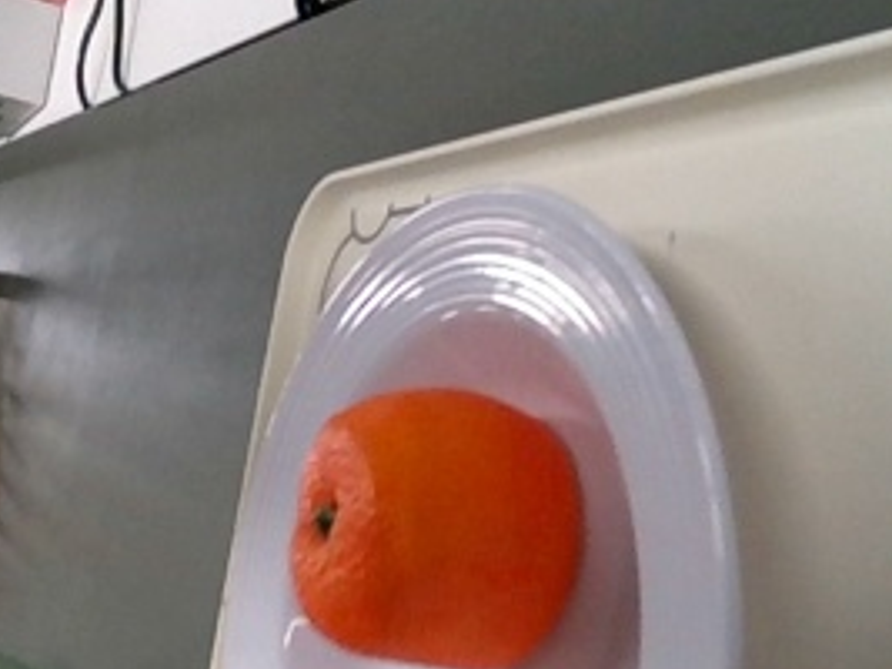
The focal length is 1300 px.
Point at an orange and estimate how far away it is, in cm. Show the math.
Position in the image: (439, 513)
Endpoints: (300, 503), (580, 550)
Span in pixels = √((580 - 300)² + (550 - 503)²) = 284 px
Real span ≈ 6.8 cm
Depth = focal length × real span / span in pixels = 1300 × 6.8 / 284 = 31.1 cm
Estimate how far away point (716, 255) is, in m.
0.292
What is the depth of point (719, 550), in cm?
24.0
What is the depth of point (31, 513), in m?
0.850
